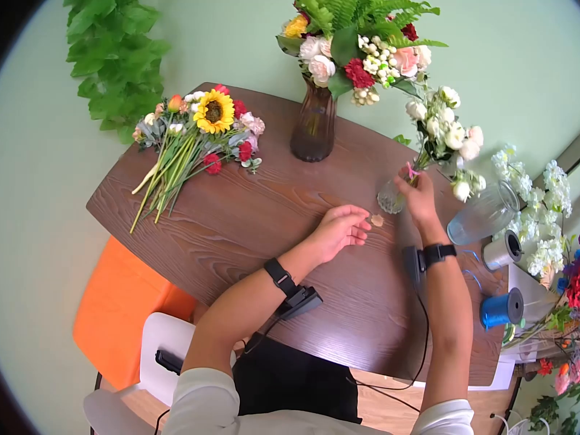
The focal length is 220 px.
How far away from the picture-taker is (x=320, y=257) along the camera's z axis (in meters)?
0.354

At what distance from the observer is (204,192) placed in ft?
1.490

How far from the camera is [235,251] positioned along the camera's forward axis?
407 millimetres

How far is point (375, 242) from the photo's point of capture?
0.429m

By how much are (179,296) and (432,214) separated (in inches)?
31.32

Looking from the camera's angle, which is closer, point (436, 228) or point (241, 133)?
point (436, 228)

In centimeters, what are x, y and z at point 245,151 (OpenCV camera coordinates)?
(-9.3, -13.4, 43.8)

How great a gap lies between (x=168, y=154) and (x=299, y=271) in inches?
15.10

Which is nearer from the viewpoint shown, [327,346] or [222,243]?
[327,346]

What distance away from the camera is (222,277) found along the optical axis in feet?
1.253

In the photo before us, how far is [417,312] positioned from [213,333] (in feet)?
1.264

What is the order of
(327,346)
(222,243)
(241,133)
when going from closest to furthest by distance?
(327,346) → (222,243) → (241,133)

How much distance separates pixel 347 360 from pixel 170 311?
65.3cm

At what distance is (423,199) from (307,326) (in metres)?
0.304

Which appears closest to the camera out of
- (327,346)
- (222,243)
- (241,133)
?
(327,346)

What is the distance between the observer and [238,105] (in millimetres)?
426

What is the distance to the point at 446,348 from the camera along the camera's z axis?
0.230 meters

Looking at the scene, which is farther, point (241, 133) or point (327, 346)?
point (241, 133)

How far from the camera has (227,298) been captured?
30.6 cm

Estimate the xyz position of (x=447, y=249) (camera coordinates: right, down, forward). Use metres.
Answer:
(0.265, 0.055, 0.308)

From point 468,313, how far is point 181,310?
0.845 meters

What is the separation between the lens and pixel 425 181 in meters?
0.357

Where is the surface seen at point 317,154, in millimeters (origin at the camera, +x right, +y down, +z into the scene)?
(60, -142, 491)
